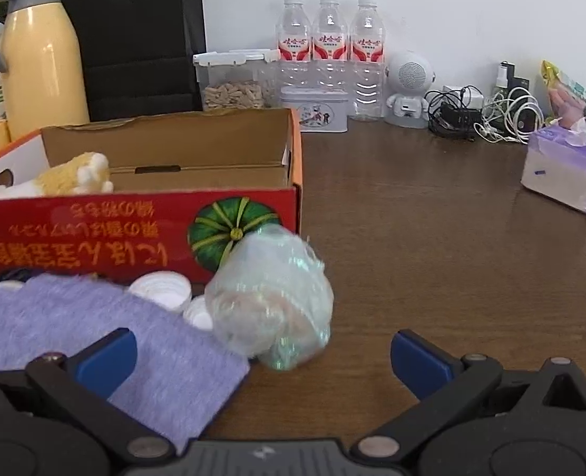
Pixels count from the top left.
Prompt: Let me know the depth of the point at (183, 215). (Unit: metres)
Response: 0.232 m

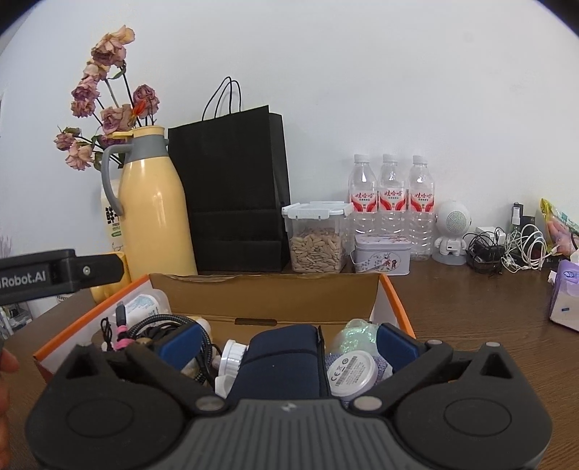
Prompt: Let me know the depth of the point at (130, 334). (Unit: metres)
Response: 0.214 m

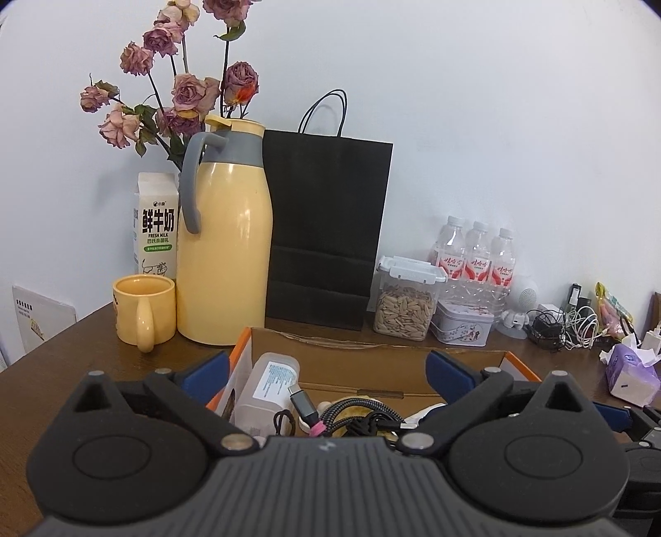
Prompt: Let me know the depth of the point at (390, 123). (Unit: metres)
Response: 0.569 m

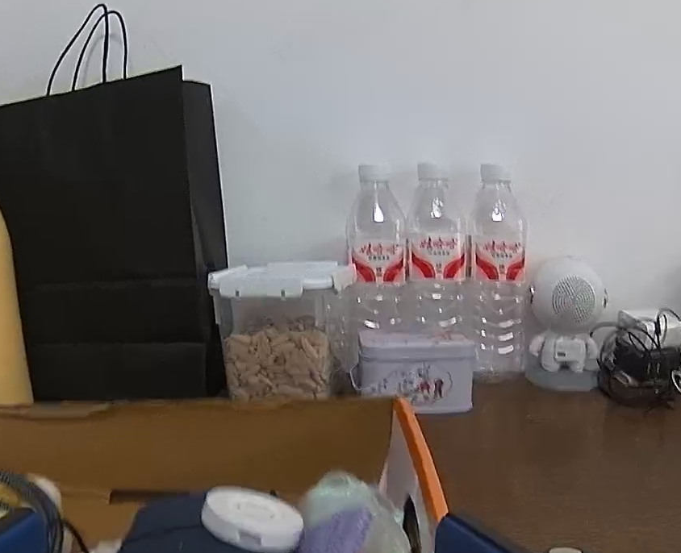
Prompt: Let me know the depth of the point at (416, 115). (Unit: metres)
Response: 0.639 m

